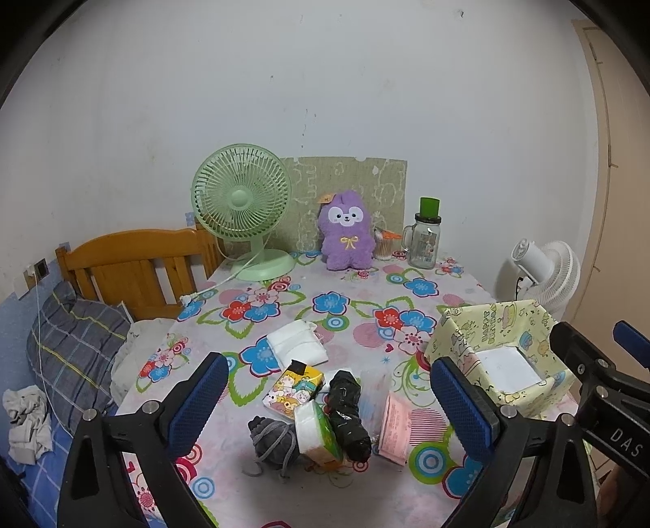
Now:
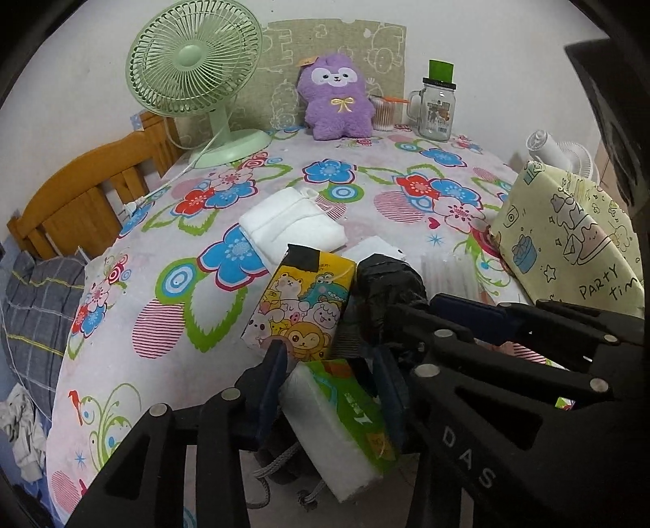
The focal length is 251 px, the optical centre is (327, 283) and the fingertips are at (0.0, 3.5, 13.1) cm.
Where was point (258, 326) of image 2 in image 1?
[271, 397]
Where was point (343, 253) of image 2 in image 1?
[321, 367]
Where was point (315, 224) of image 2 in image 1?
[310, 348]
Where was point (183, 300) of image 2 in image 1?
[228, 377]
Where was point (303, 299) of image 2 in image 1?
[294, 387]
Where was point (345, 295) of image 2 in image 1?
[314, 388]
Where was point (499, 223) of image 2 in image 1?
[428, 349]
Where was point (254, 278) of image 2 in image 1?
[272, 372]
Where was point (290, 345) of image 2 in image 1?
[284, 407]
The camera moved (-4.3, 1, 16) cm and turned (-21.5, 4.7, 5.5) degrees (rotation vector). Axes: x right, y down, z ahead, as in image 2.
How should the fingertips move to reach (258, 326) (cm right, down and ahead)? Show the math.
In image 1: (271, 397)
Lens distortion: too large to triangulate
Estimated depth ≈ 13.8 cm
Right of the camera ≈ -4.0 cm
Down from the camera ≈ 2.5 cm
From the fingertips = (right, down, depth) - fingertips = (-4.0, 2.5, 13.8) - (0.0, 3.5, 13.1) = (-4.0, -1.0, 0.7) cm
Between the fingers? maybe
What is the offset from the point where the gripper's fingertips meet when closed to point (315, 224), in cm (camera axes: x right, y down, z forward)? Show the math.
In image 1: (310, 348)
Lens distortion: too large to triangulate
Estimated depth ≈ 20.1 cm
Right of the camera = (x - centre x) × depth / focal length = (315 - 327) × 20.1 / 251 = -1.0 cm
Down from the camera = (y - centre y) × depth / focal length = (224 - 283) × 20.1 / 251 = -4.7 cm
From the fingertips = (right, down, depth) - fingertips = (-1.0, -4.7, 20.1) - (0.0, 3.5, 13.1) = (-1.0, -8.2, 7.0) cm
Between the fingers? no
